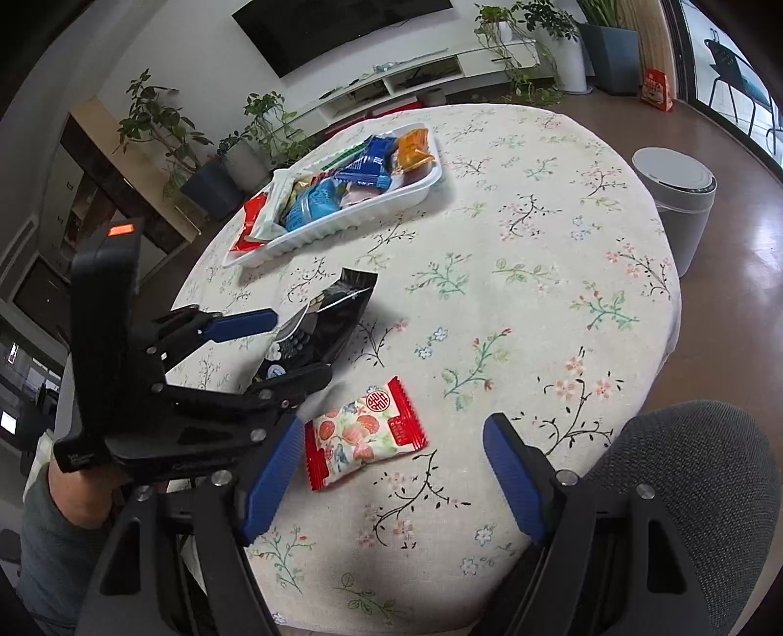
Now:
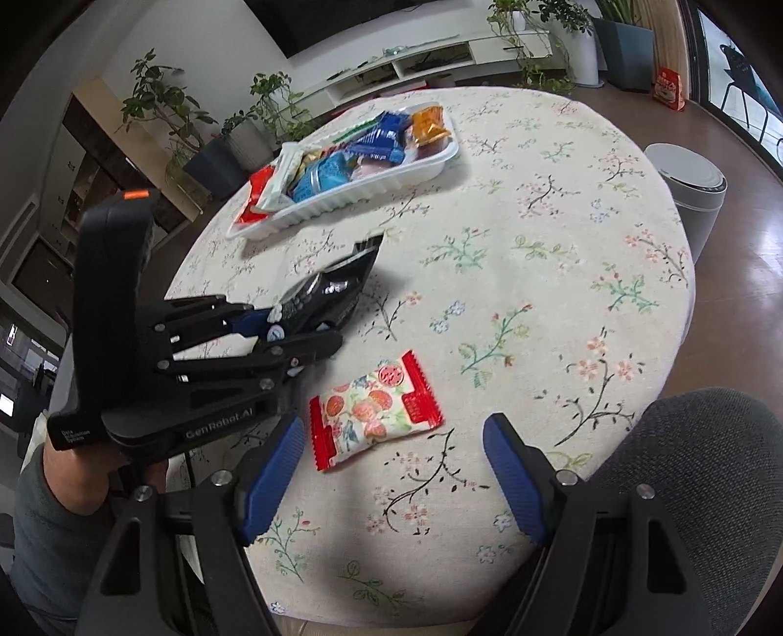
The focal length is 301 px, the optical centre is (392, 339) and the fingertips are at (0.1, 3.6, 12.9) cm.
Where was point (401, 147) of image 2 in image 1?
[388, 173]
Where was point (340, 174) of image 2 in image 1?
[330, 201]
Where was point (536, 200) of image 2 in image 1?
[517, 221]
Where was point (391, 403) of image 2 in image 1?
[378, 427]
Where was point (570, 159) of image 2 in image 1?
[553, 176]
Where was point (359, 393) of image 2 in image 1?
[348, 419]
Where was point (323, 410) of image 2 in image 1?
[316, 434]
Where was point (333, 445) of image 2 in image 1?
[326, 467]
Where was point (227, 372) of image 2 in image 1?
[222, 409]
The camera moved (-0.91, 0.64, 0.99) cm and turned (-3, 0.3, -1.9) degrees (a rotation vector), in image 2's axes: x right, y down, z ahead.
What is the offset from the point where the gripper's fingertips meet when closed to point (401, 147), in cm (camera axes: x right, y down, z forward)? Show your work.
Match in image 1: (388, 173)
Lens distortion: too large to triangulate
Depth ~ 26.0 cm
Right of the camera ~ 0.9 cm
Down from the camera ~ -19.5 cm
Offset = (right, down, depth) - fingertips = (0.9, -19.5, 26.0) - (0.1, 3.6, 12.9) = (0.8, -23.1, 13.1) cm
Between the fingers? no
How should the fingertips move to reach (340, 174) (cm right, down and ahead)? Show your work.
Match in image 1: (330, 201)
Lens distortion: too large to triangulate
Depth ~ 26.5 cm
Right of the camera ~ -5.2 cm
Down from the camera ~ -16.6 cm
Offset = (right, down, depth) - fingertips = (-5.2, -16.6, 26.5) - (0.1, 3.6, 12.9) = (-5.3, -20.2, 13.6) cm
Between the fingers? no
